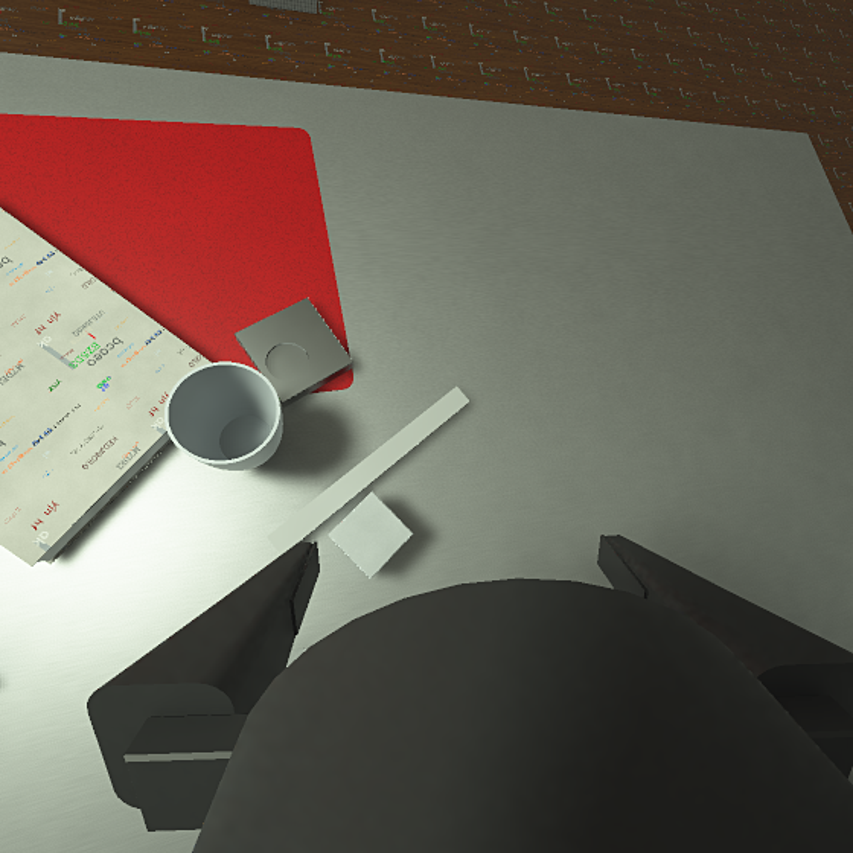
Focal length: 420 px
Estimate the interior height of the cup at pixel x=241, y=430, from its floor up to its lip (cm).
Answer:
8 centimeters.
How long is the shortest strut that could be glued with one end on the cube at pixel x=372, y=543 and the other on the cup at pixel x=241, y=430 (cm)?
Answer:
6 centimeters.
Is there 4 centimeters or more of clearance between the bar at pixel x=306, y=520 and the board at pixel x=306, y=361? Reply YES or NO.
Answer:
YES.
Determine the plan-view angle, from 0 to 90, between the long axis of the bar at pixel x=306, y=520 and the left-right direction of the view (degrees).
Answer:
41 degrees.
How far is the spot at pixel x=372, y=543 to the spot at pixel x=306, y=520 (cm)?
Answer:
6 centimeters.
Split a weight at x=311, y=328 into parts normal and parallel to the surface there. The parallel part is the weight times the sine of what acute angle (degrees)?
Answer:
0 degrees.
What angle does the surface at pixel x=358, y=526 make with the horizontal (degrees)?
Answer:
0 degrees.
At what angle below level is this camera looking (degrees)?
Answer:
70 degrees.
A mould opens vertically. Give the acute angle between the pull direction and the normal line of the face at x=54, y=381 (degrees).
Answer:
0 degrees.
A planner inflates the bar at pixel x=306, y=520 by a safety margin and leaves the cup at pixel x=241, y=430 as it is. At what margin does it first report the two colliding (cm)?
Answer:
4 centimeters.
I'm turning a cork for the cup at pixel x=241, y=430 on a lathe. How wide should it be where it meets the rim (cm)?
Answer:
6 centimeters.
